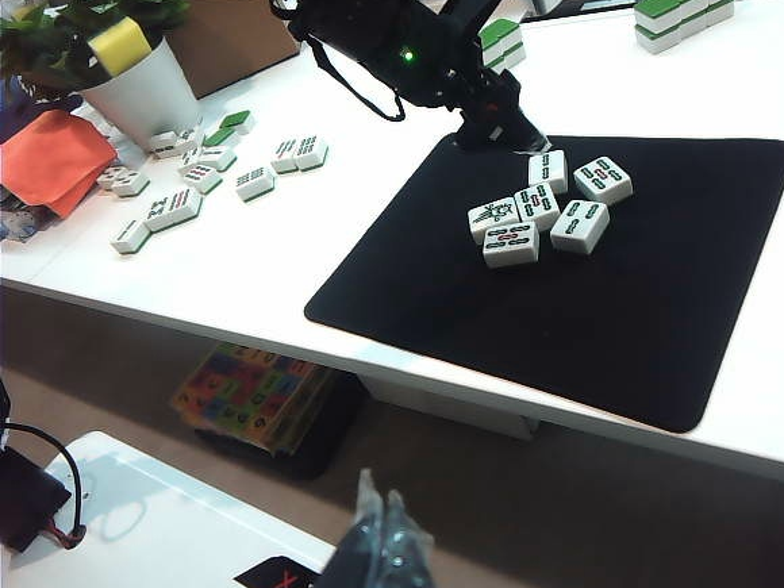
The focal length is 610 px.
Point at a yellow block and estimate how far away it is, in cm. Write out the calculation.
Pixel: (119, 42)
Opposite edges: (98, 62), (142, 32)
Apparent span = sqrt((142 - 98)**2 + (62 - 32)**2) = 53 px
Physical span ~ 7.6 cm
Distance = focal length * physical span / apparent span = 610 * 7.6 / 53 = 87.5 cm
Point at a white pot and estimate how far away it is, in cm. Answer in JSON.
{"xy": [139, 89], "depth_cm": 93.3}
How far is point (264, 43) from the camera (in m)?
1.085
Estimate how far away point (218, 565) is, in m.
0.452
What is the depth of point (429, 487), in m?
1.273
